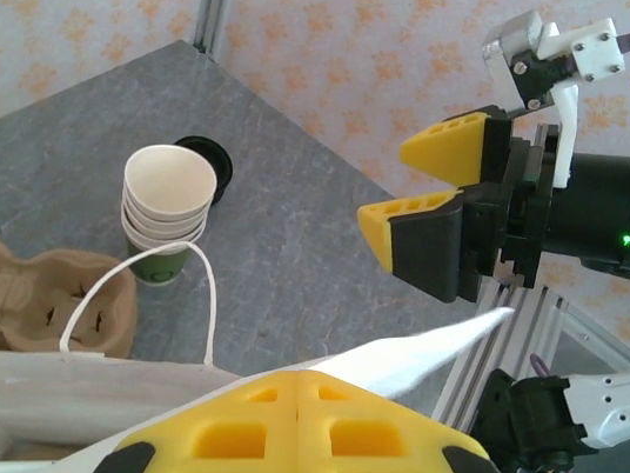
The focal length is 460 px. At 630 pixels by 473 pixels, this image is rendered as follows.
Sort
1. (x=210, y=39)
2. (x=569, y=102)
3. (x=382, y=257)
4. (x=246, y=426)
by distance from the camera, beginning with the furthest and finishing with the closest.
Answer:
(x=210, y=39) → (x=382, y=257) → (x=569, y=102) → (x=246, y=426)

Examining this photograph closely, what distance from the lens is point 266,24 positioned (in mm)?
806

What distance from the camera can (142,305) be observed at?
541mm

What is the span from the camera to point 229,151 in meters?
0.73

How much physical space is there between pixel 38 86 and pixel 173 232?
1.268 ft

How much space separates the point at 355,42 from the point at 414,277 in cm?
58.9

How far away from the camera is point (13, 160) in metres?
0.58

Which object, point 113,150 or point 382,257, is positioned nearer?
point 382,257

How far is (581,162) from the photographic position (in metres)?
0.24

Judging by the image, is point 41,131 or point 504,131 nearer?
point 504,131

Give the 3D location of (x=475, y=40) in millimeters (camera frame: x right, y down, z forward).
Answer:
(222, -272, 642)

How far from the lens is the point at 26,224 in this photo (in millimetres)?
542

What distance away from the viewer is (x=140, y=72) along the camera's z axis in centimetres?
75.6

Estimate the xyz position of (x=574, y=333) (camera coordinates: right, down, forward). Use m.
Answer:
(0.418, 0.156, 0.771)

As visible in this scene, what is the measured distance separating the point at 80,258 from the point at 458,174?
34.9 cm

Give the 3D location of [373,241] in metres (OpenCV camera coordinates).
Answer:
(0.032, 0.003, 0.263)

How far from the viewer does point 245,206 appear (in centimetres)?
67.8

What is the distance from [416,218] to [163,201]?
274 mm

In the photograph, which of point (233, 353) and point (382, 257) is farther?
point (233, 353)

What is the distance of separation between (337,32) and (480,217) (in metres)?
0.61

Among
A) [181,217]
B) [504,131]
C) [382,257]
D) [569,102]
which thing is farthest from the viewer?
[181,217]

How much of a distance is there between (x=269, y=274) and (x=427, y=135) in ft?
1.18

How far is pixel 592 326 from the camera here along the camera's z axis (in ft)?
2.56
